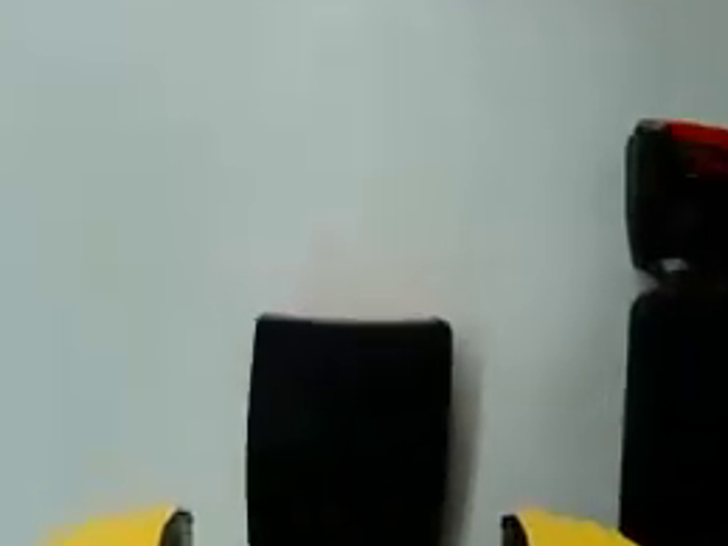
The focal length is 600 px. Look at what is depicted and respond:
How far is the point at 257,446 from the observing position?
13.6 cm

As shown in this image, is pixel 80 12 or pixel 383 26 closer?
pixel 383 26

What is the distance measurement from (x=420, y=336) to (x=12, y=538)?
0.152 m

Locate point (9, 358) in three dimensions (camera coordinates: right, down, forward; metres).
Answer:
(-0.123, 0.032, 0.180)

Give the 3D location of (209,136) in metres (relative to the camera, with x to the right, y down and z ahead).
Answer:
(-0.054, -0.047, 0.199)

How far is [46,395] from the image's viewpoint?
0.576 ft

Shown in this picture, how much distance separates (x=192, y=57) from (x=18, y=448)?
157 millimetres

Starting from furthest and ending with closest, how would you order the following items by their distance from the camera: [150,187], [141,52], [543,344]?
[141,52]
[150,187]
[543,344]

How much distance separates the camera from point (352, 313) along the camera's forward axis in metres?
0.175

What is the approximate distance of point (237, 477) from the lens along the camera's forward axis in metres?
0.163

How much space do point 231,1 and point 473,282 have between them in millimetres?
148

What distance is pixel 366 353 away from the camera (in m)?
0.140

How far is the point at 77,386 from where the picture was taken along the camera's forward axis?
17.5 centimetres

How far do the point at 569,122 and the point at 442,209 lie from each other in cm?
5.4

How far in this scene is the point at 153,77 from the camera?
210mm

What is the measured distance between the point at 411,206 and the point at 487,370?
0.181 feet

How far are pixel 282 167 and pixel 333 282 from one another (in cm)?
4.4

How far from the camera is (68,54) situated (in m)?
0.221

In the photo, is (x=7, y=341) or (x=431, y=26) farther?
(x=431, y=26)

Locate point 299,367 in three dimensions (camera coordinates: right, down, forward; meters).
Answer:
(-0.015, 0.023, 0.140)

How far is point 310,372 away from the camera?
0.458 ft

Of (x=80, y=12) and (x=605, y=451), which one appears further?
(x=80, y=12)

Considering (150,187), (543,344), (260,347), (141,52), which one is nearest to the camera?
(260,347)
